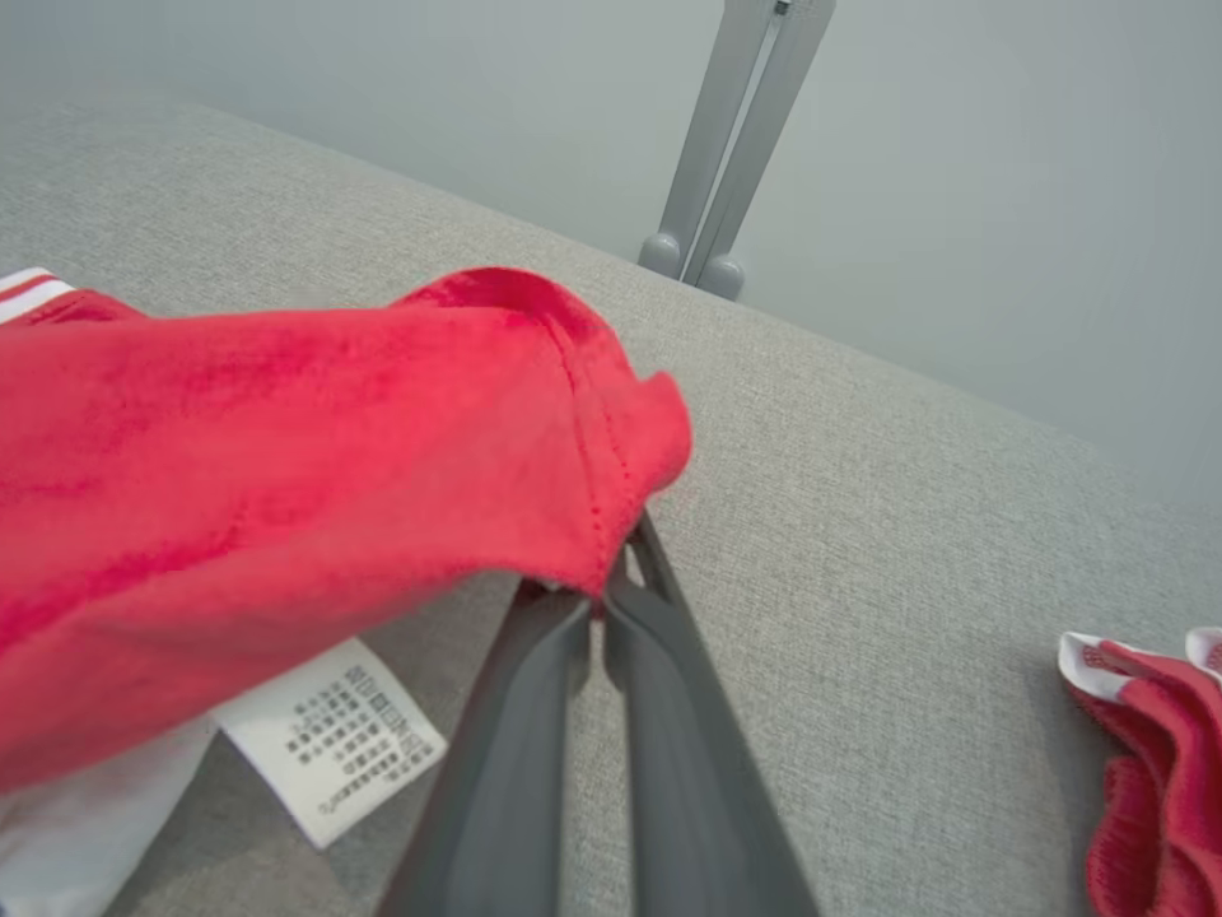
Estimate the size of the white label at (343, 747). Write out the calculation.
Physical span ≈ 2.6 cm
Opposite edges: (286, 674), (384, 799)
Span in the image = sqrt((384 - 286)^2 + (799 - 674)^2) = 159 px
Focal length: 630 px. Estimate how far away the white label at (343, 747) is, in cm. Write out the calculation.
Depth = focal length * physical span / span in the image = 630 * 2.6 / 159 = 10.3 cm
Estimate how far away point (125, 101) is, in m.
0.350
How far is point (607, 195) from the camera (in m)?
0.614
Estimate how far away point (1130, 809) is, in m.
0.170
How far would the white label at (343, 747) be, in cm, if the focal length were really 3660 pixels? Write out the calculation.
Depth = focal length * physical span / span in the image = 3660 * 2.6 / 159 = 59.8 cm
